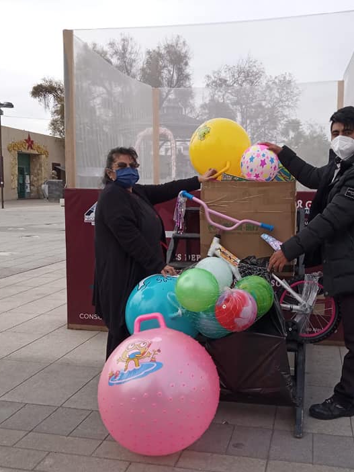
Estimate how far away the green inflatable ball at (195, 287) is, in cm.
273.2
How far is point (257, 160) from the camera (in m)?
3.963
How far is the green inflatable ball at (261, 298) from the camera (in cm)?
299.1
